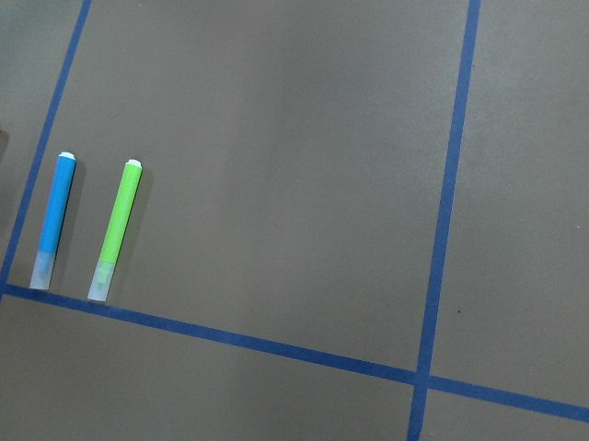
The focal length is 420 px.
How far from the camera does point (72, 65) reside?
1.478ft

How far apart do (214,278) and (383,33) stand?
27.6cm

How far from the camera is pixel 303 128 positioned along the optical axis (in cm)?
39.2

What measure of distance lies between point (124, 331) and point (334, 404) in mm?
194

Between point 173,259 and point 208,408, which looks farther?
point 173,259

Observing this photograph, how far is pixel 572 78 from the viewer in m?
0.361

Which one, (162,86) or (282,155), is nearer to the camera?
(282,155)

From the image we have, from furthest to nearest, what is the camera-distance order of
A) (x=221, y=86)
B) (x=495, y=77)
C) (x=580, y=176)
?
(x=221, y=86) → (x=495, y=77) → (x=580, y=176)

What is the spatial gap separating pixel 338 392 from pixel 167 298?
0.167m

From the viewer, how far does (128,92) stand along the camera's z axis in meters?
0.431

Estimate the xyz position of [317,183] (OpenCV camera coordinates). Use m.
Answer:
(0.020, -0.032, 0.378)

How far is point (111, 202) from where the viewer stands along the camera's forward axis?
0.408 m

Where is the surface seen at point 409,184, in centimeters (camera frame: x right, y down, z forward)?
(9.9, -3.0, 36.4)

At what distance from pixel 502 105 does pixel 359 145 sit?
12.7 centimetres

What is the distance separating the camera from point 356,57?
39.8 centimetres

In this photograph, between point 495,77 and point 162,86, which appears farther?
point 162,86

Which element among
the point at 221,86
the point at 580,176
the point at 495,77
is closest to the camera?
the point at 580,176

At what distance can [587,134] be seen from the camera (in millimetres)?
349

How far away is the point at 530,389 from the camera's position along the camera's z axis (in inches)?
12.46

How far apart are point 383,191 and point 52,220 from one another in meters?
0.307

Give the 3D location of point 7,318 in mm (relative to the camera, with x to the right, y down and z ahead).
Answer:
(-271, 94, 400)

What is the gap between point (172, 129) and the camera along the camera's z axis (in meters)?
0.414

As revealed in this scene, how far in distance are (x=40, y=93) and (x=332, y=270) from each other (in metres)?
0.362
